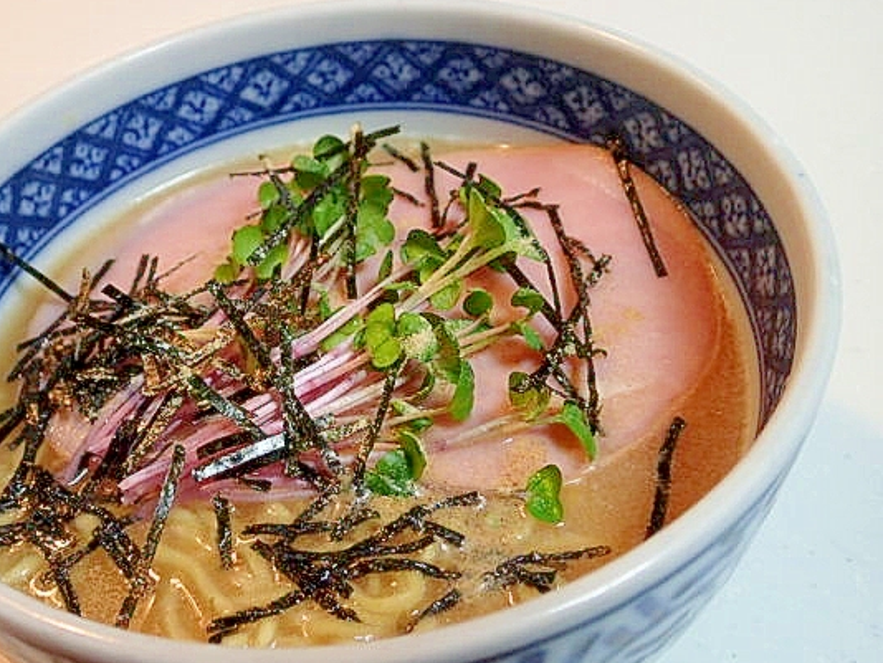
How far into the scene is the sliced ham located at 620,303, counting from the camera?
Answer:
Seen from the camera, the sliced ham located at 620,303 lies at a depth of 37.8 cm.
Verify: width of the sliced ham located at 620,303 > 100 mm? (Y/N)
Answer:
N
